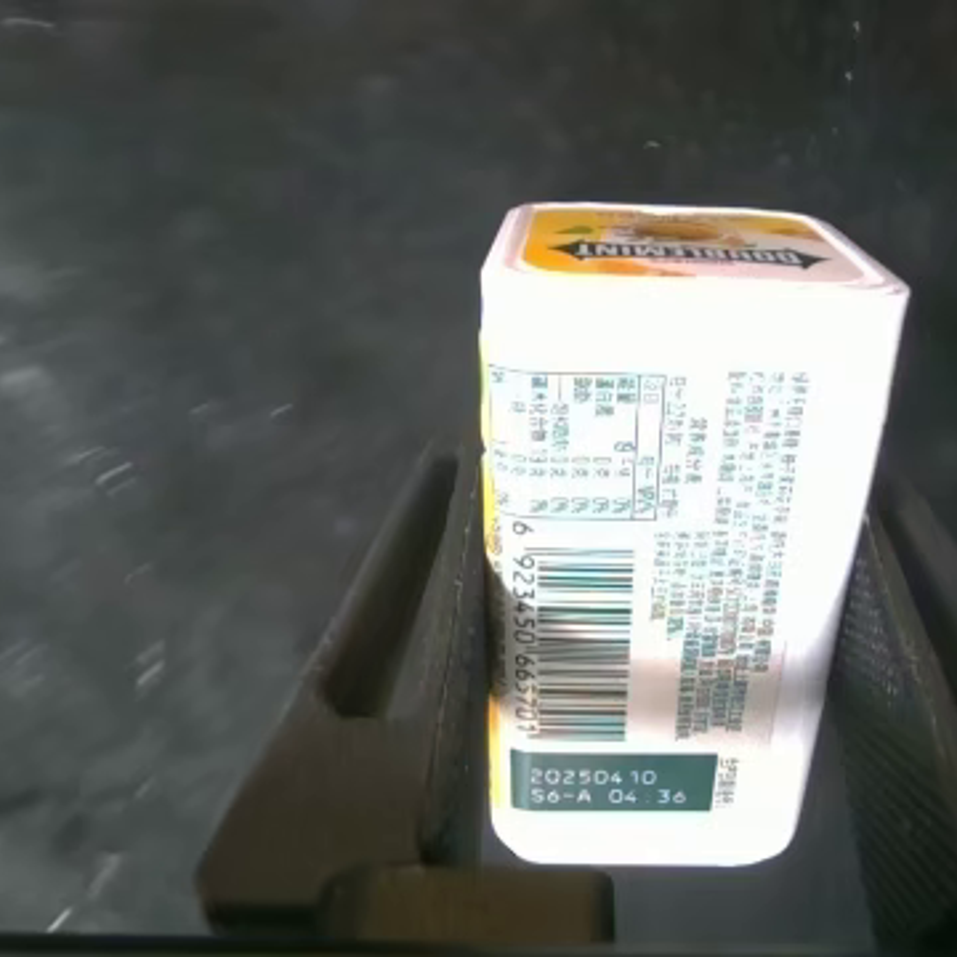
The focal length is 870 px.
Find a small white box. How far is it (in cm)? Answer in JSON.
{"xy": [692, 328], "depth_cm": 9.4}
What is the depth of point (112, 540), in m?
0.15
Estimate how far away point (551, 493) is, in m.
0.10
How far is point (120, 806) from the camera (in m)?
0.18
